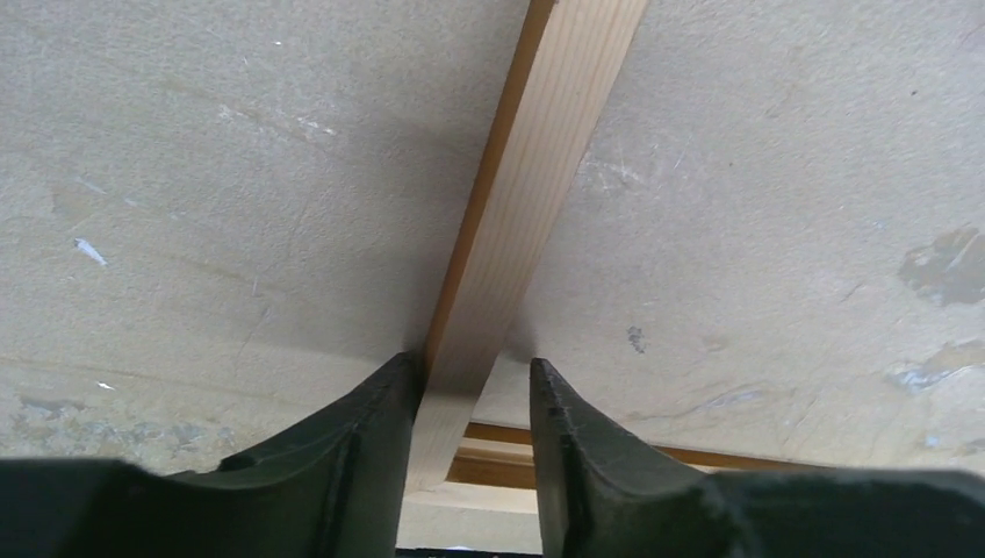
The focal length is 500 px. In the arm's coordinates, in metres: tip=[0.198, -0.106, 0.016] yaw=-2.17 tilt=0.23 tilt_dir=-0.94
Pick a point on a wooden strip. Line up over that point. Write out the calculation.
Wooden strip: at (576, 35)
Where the gripper would land: (473, 365)
Error right in the picture ≈ 0.021 m
Error up in the picture ≈ 0.090 m
Picture right, in the arm's axes = (cos(yaw), sin(yaw)) = (cos(-2.17), sin(-2.17)) = (-0.564, -0.826)
Picture up, in the arm's axes = (-sin(yaw), cos(yaw)) = (0.826, -0.564)
Move = error right × picture right + error up × picture up = 0.021 × (-0.564, -0.826) + 0.090 × (0.826, -0.564) = (0.062, -0.068) m
Goal = tip + move = (0.198, -0.106) + (0.062, -0.068) = (0.260, -0.174) m
Length of the move = √(0.062² + (-0.068)²) = 0.092 m
Lined up before the move (within 0.02 m)? 0.092 ≥ 0.02, so no
